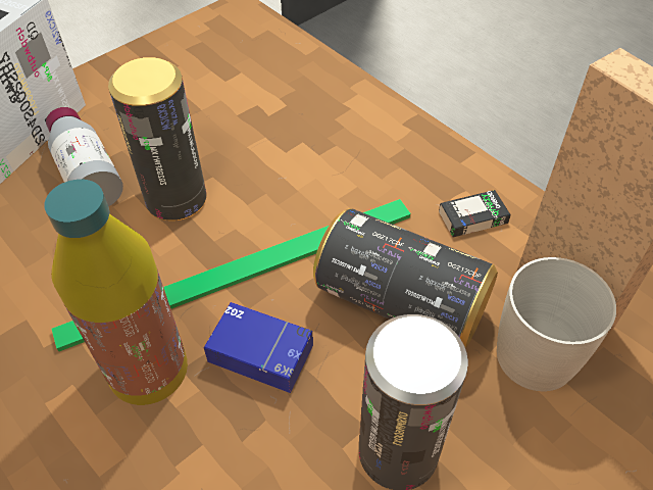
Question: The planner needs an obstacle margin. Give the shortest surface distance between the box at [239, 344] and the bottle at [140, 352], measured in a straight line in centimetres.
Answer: 1.5 centimetres

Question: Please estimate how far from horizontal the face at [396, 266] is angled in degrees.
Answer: 27 degrees

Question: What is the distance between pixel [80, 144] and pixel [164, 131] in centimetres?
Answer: 12.0 centimetres

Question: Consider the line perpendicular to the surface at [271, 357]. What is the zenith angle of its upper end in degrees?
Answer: 0 degrees

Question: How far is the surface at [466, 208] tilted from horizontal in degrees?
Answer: 0 degrees

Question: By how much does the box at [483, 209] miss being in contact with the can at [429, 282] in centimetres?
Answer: 4.8 centimetres

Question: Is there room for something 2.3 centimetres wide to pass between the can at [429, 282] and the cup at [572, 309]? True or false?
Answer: false

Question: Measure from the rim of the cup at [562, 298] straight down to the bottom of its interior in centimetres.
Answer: 6.8 centimetres

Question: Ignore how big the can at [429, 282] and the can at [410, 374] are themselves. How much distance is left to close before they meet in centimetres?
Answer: 5.2 centimetres

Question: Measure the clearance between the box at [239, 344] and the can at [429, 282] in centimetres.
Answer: 3.4 centimetres

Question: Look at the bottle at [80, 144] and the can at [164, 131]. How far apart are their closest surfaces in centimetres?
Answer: 1.7 centimetres

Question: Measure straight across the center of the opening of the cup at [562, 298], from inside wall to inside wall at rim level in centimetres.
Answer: 6.4 centimetres

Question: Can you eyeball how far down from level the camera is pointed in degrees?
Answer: 52 degrees

